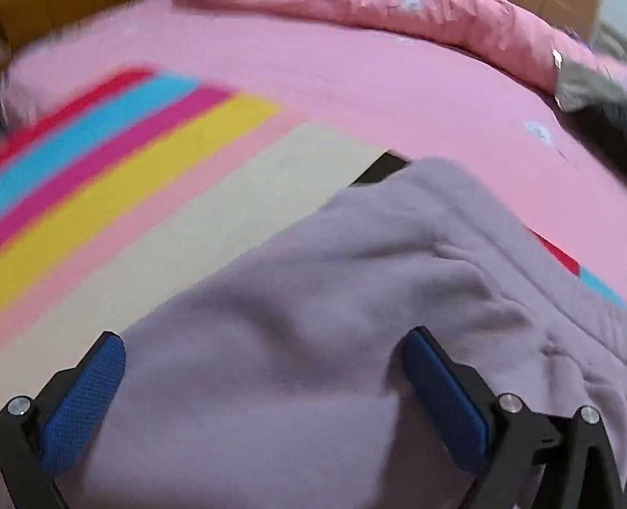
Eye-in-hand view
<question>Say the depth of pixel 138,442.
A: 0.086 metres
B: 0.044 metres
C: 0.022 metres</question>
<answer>A</answer>
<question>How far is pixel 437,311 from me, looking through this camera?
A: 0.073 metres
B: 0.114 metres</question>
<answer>B</answer>
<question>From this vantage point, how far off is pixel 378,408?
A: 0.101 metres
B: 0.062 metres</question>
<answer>A</answer>
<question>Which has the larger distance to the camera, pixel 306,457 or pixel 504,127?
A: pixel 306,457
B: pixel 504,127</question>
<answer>B</answer>
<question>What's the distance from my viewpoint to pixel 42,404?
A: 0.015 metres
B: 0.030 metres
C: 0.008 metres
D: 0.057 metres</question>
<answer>D</answer>
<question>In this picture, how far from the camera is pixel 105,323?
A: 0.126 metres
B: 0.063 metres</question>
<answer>A</answer>
